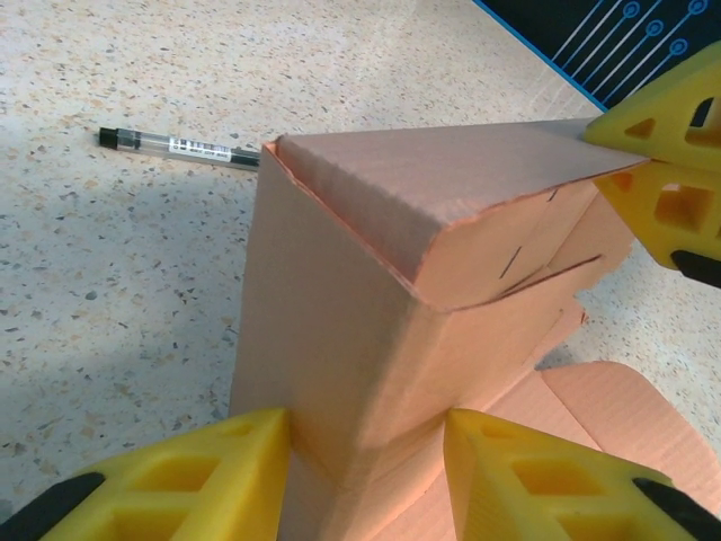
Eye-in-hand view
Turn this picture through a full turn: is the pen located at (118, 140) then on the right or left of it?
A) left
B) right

A

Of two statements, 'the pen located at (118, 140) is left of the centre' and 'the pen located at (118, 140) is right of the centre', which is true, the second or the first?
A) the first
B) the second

A

